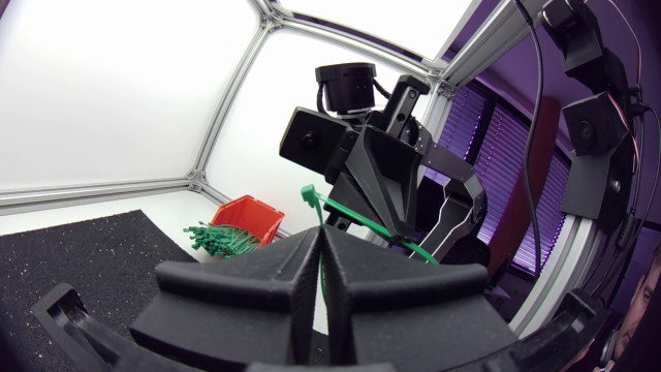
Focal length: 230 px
Q: Compare the depth of point <273, 291> and point <226, 63>; which is closer to the camera?
A: Point <273, 291>
Q: What's the distance to point <500, 255> from the camera position? Spell it out.
A: One thousand five hundred forty-four millimetres
Q: If I'm looking through this camera, how far away is point <346, 17>? Spell it out.
A: Six hundred fifty-five millimetres
